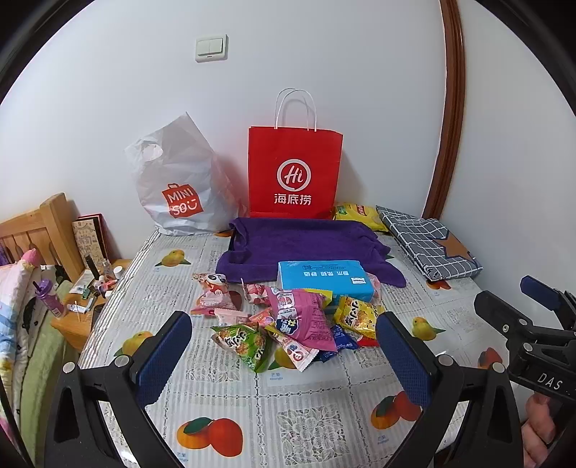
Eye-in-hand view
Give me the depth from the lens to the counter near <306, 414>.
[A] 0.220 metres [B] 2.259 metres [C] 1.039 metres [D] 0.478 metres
A
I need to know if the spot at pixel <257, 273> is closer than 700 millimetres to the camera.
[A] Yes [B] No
A
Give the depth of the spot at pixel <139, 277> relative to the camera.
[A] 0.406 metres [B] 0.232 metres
A
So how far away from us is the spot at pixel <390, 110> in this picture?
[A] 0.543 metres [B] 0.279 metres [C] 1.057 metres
A
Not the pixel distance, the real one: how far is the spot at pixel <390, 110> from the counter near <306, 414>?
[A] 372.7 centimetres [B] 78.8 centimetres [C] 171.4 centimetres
B
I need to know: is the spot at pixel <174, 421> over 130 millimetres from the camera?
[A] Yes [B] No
A
